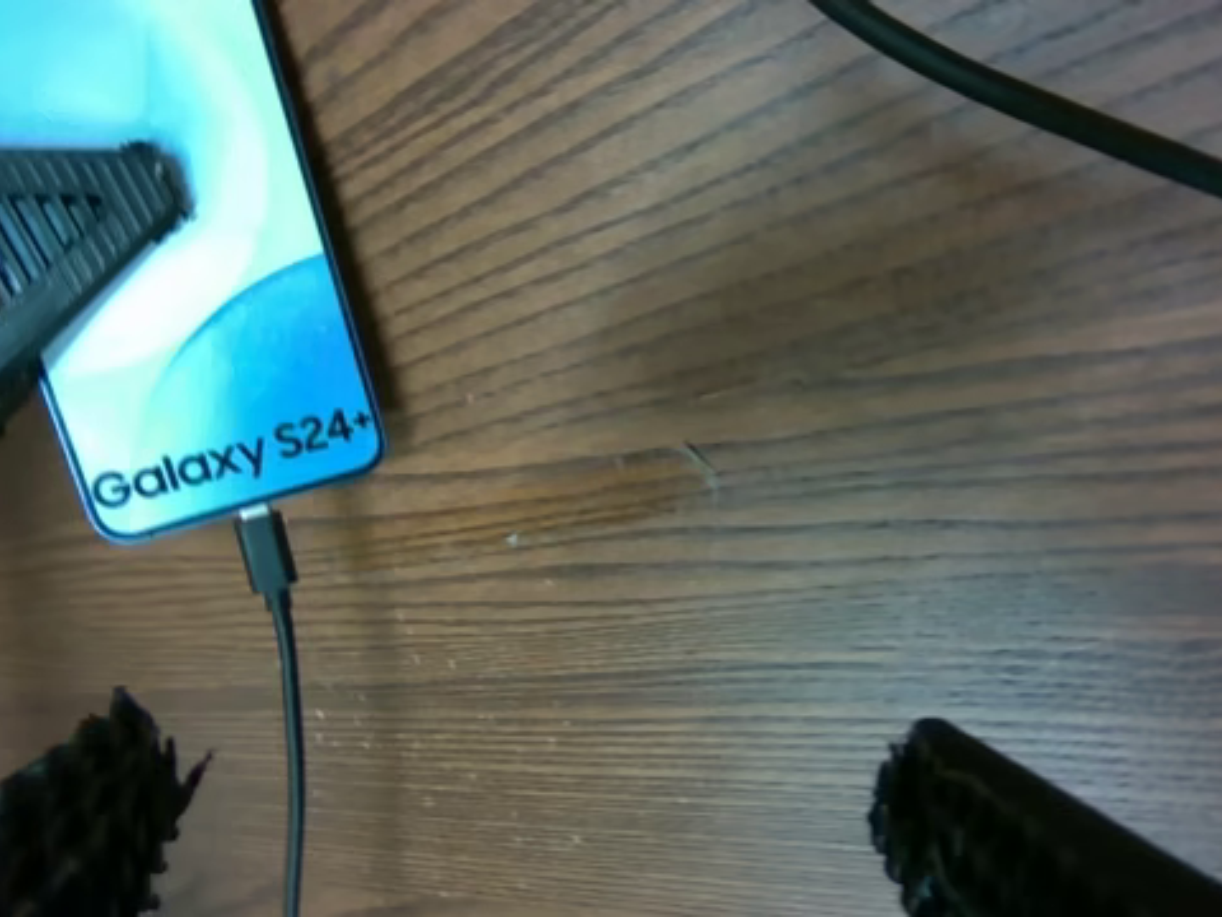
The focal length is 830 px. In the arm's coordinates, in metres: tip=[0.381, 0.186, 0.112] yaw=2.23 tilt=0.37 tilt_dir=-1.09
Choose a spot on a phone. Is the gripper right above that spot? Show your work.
Phone: at (204, 373)
Where the gripper would land: (730, 435)
Error right in the image ≈ -0.128 m
Error up in the image ≈ 0.012 m
Image right, in the arm's axes = (cos(yaw), sin(yaw)) = (cos(2.23), sin(2.23)) = (-0.612, 0.790)
Image up, in the arm's axes = (-sin(yaw), cos(yaw)) = (-0.790, -0.612)
Move = error right · image right + error up · image up = -0.128 · (-0.612, 0.790) + 0.012 · (-0.790, -0.612) = (0.069, -0.108) m
New position = tip + move = (0.381, 0.186) + (0.069, -0.108) = (0.450, 0.078) m
Length of the move = √(0.069² + (-0.108)²) = 0.128 m
Lined up (within 0.02 m)? 0.128 ≥ 0.02, so no
